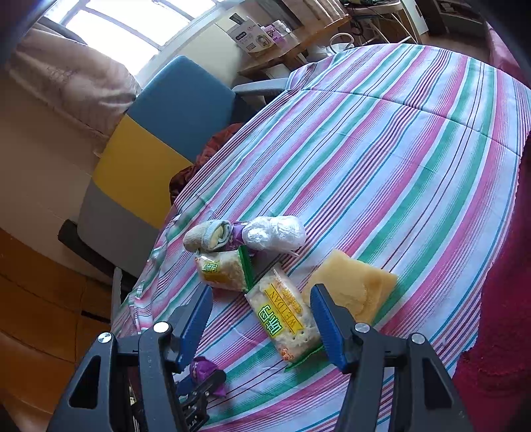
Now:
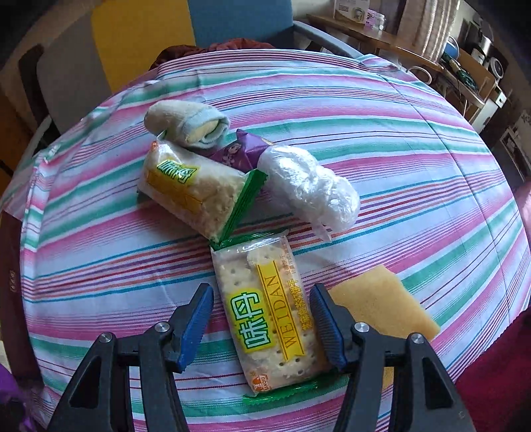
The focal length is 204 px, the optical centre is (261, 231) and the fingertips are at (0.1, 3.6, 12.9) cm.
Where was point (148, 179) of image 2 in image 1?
[204, 278]
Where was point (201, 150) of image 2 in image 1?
[222, 247]
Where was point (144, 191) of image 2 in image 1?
[206, 285]
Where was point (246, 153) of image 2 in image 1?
[236, 238]
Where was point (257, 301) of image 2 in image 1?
[269, 308]
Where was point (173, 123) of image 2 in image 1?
[199, 243]
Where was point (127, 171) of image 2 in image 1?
[194, 279]
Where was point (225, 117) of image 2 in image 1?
[223, 221]
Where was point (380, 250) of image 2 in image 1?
[341, 238]
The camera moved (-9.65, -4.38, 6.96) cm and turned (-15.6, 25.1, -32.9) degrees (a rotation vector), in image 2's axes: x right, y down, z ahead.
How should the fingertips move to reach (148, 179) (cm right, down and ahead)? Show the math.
Same point in image 1: (204, 278)
Lens distortion: too large to triangulate
Estimated depth ~ 14.0 cm
Right of the camera ~ -8.9 cm
Down from the camera ~ -4.1 cm
From the fingertips = (right, down, depth) - fingertips = (-8.9, -4.1, 14.0) - (0.1, 3.6, 12.9) = (-9.0, -7.7, 1.1) cm
Is that point where the fingertips would close? no
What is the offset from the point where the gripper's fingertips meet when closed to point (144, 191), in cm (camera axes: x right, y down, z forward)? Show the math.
Same point in image 1: (206, 285)
Lens distortion: too large to triangulate
Estimated depth ~ 14.9 cm
Right of the camera ~ -9.8 cm
Down from the camera ~ -3.4 cm
From the fingertips = (right, down, depth) - fingertips = (-9.8, -3.4, 14.9) - (0.1, 3.6, 12.9) = (-9.9, -7.0, 2.0) cm
Is that point where the fingertips would close? no
